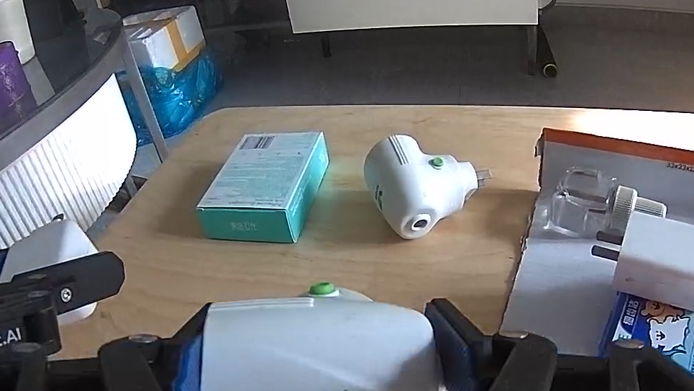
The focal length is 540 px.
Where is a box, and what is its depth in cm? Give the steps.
Position in the image: (265, 196)
Endpoints: (208, 187), (319, 187)
Apparent size = 319 - 208 = 111 px
Physical size: about 8.1 cm
Depth = focal length * physical size / apparent size = 540 * 8.1 / 111 = 39.4 cm
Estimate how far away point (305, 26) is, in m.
1.274
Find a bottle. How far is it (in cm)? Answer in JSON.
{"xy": [601, 199], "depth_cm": 30.1}
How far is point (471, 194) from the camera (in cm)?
35.0
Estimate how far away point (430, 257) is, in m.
0.332
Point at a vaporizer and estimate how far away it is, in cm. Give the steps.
Position in the image: (411, 194)
Endpoints: (394, 134), (451, 215)
Apparent size = sqrt((451 - 394)^2 + (215 - 134)^2) = 99 px
Physical size: about 6.3 cm
Depth = focal length * physical size / apparent size = 540 * 6.3 / 99 = 34.4 cm
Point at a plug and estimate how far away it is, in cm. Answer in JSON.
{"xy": [662, 261], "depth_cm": 21.4}
